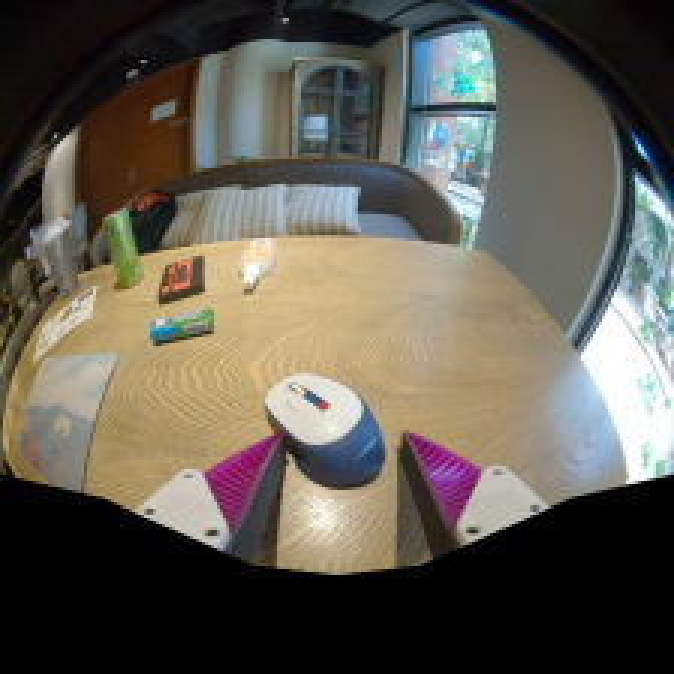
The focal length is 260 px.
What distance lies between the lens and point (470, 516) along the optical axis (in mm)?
66

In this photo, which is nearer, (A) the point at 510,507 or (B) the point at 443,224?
(A) the point at 510,507

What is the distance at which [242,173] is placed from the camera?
1164mm

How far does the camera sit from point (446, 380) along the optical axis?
0.255 metres

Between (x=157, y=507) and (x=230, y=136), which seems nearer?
(x=157, y=507)

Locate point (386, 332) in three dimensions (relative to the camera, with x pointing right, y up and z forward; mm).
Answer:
(58, 5, 307)

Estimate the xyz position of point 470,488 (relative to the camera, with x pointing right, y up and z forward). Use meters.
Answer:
(0.054, -0.062, 0.083)

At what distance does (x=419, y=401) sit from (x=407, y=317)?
12.9cm

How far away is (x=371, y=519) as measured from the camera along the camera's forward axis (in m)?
0.154

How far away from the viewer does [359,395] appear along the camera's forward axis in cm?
24.0

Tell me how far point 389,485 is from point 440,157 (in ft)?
6.666

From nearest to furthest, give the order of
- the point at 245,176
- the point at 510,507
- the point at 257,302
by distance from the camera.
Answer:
the point at 510,507 < the point at 257,302 < the point at 245,176

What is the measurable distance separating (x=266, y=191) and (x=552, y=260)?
1.274 meters

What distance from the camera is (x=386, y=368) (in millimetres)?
265

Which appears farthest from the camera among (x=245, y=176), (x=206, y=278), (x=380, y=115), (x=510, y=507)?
(x=380, y=115)

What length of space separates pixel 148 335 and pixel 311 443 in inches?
10.90

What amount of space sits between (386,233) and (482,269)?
663 millimetres

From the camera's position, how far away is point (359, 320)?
1.056 feet

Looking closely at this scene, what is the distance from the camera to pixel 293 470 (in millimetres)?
182

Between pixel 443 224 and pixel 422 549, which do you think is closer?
pixel 422 549

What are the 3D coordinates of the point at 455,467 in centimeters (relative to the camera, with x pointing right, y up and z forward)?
(5.6, -6.2, 10.4)

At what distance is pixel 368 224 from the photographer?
1107 millimetres

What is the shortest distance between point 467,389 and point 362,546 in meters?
0.184
